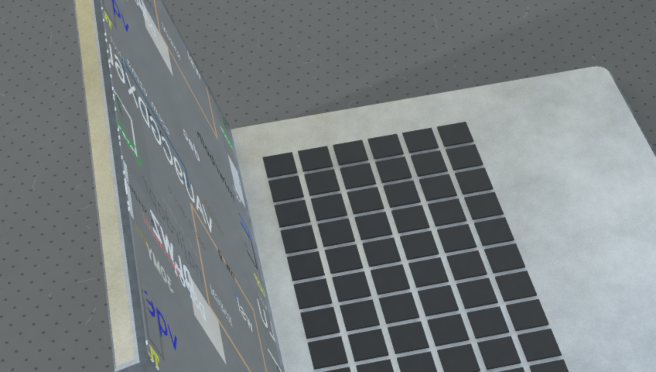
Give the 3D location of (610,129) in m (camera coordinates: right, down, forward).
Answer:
(0.150, -0.030, 0.772)

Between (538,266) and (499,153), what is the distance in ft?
0.274

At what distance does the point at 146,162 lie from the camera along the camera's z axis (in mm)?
539

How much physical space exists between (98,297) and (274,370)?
0.128m

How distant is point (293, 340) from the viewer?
678mm

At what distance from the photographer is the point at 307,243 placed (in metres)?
0.722

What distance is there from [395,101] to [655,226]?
0.164 meters

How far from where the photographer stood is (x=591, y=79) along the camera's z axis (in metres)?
0.804

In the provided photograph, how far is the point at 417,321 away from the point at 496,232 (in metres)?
0.069

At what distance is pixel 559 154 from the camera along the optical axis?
2.494 ft

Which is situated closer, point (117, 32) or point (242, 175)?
point (117, 32)

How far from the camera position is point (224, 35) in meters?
0.875

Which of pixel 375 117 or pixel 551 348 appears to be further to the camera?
pixel 375 117

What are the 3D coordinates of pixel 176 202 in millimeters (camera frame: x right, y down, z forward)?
(-59, 6, 566)

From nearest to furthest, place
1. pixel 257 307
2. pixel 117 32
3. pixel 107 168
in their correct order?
pixel 107 168, pixel 117 32, pixel 257 307

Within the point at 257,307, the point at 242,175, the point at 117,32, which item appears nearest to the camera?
the point at 117,32

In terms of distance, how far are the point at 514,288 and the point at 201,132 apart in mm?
166

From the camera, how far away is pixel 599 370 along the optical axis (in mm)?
653

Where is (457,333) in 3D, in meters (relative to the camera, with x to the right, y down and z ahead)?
(0.060, 0.068, 0.673)

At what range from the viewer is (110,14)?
22.79 inches

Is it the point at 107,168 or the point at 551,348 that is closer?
the point at 107,168

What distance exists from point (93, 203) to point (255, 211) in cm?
9.3

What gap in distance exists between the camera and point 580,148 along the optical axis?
0.763 metres
